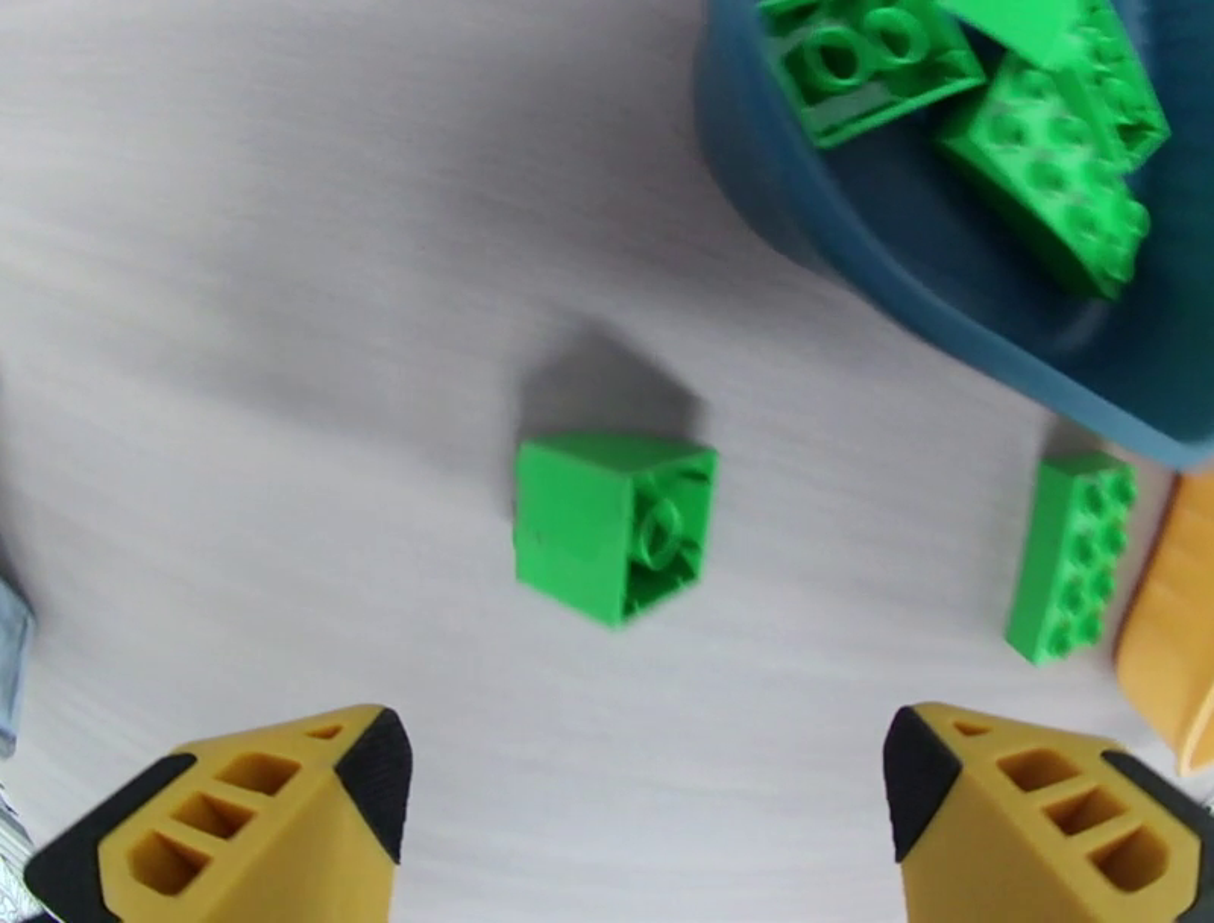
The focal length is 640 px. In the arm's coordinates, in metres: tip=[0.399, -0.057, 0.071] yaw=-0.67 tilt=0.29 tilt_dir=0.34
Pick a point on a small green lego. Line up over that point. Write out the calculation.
Small green lego: at (615, 527)
Spot straight below the gripper: (593, 592)
Error right in the image ≈ 0.000 m
Error up in the image ≈ 0.027 m
Image right, in the arm's axes = (cos(yaw), sin(yaw)) = (cos(-0.67), sin(-0.67)) = (0.784, -0.621)
Image up, in the arm's axes = (-sin(yaw), cos(yaw)) = (0.621, 0.784)
Move = error right × image right + error up × image up = 0.000 × (0.784, -0.621) + 0.027 × (0.621, 0.784) = (0.017, 0.021) m
Goal = tip + move = (0.399, -0.057) + (0.017, 0.021) = (0.416, -0.036) m
Distance to move = √(0.017² + 0.021²) = 0.027 m
Lined up already (within 0.02 m)? 0.027 ≥ 0.02, so no
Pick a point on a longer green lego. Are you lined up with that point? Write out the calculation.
Longer green lego: at (1073, 557)
Spot straight below the gripper: (593, 592)
Error right in the image ≈ 0.136 m
Error up in the image ≈ 0.003 m
Image right, in the arm's axes = (cos(yaw), sin(yaw)) = (cos(-0.67), sin(-0.67)) = (0.784, -0.621)
Image up, in the arm's axes = (-sin(yaw), cos(yaw)) = (0.621, 0.784)
Move = error right × image right + error up × image up = 0.136 × (0.784, -0.621) + 0.003 × (0.621, 0.784) = (0.108, -0.082) m
Goal = tip + move = (0.399, -0.057) + (0.108, -0.082) = (0.507, -0.139) m
Distance to move = √(0.108² + (-0.082)²) = 0.136 m
Lined up (within 0.02 m)? 0.136 ≥ 0.02, so no
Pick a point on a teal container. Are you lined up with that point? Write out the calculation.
Teal container: at (850, 258)
Spot straight below the gripper: (593, 592)
Error right in the image ≈ 0.025 m
Error up in the image ≈ 0.073 m
Image right, in the arm's axes = (cos(yaw), sin(yaw)) = (cos(-0.67), sin(-0.67)) = (0.784, -0.621)
Image up, in the arm's axes = (-sin(yaw), cos(yaw)) = (0.621, 0.784)
Move = error right × image right + error up × image up = 0.025 × (0.784, -0.621) + 0.073 × (0.621, 0.784) = (0.065, 0.042) m
Goal = tip + move = (0.399, -0.057) + (0.065, 0.042) = (0.464, -0.015) m
Distance to move = √(0.065² + 0.042²) = 0.077 m
Lined up (within 0.02 m)? 0.077 ≥ 0.02, so no
